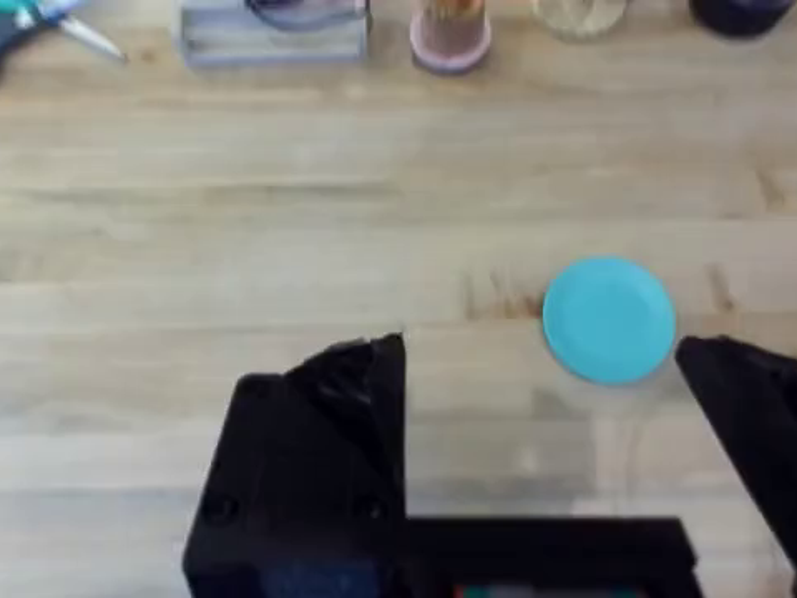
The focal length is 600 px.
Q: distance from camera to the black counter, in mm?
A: No black counter in view.
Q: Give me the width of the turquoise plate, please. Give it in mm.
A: 115 mm.
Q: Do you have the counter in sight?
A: Yes.
